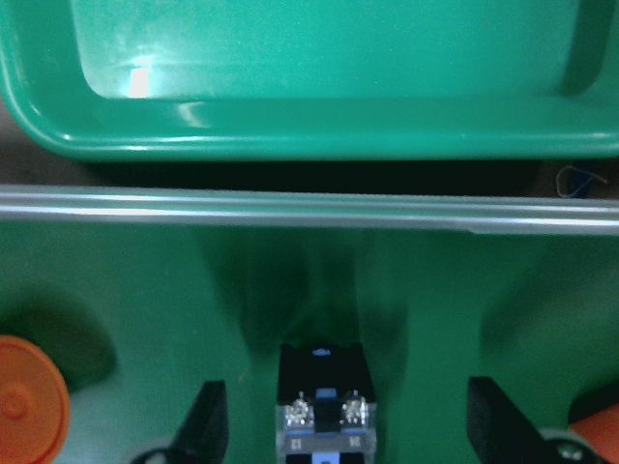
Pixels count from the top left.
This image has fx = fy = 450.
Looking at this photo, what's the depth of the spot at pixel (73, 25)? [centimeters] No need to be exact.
approx. 17 centimeters
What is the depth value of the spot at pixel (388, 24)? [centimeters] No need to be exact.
approx. 18 centimeters
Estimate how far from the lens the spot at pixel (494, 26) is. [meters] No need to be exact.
approx. 0.18 meters
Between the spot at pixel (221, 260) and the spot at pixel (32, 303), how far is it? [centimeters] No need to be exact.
approx. 6 centimeters
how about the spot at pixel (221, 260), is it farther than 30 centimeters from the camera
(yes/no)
no
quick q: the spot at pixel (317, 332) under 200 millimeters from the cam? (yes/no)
yes
